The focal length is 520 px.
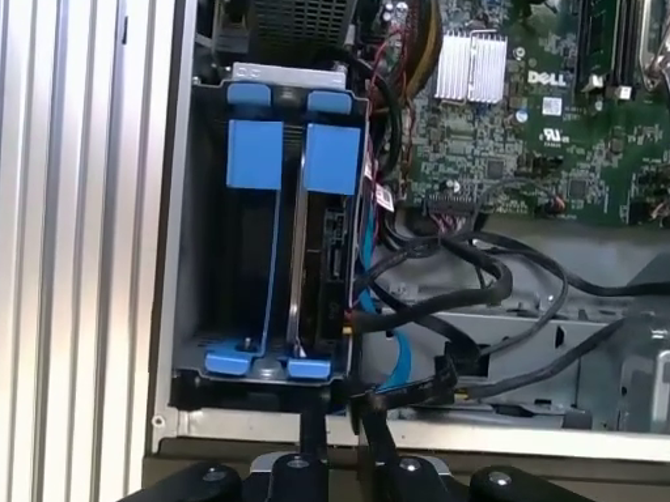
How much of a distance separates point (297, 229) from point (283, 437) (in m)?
0.080

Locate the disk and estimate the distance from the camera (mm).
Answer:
(331, 249), 207 mm

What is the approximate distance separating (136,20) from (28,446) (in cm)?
29.3

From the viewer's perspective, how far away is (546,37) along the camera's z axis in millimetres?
360

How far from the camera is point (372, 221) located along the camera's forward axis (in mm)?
282

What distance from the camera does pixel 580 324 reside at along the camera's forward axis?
27.6cm

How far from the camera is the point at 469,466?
19.4 centimetres

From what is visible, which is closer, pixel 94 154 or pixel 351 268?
pixel 351 268

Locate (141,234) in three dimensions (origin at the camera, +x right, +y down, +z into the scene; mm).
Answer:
(-129, -11, 339)

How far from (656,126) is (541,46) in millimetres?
97

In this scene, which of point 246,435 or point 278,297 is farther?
point 278,297

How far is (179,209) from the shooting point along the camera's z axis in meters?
0.183

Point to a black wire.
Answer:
(414, 387)

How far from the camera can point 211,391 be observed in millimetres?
191

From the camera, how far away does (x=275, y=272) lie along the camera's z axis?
0.765 ft

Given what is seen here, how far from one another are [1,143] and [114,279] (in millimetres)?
115

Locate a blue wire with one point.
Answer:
[403,362]

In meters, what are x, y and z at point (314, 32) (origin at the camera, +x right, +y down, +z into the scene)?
(-0.011, -0.119, 0.285)

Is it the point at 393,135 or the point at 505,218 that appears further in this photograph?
the point at 505,218

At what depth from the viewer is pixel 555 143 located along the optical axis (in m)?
0.361
